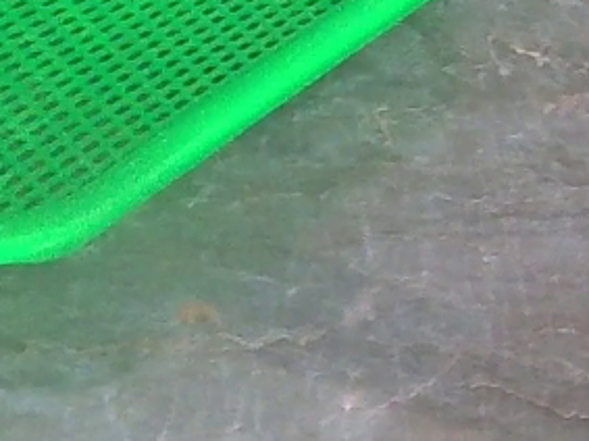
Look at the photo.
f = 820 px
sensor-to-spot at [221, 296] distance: 378 millimetres
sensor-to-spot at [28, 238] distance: 275 millimetres
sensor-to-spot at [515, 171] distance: 428 millimetres
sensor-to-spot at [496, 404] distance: 372 millimetres
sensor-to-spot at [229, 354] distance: 367 millimetres
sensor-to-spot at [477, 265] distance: 402 millimetres
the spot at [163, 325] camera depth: 369 millimetres
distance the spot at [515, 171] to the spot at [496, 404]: 128 millimetres
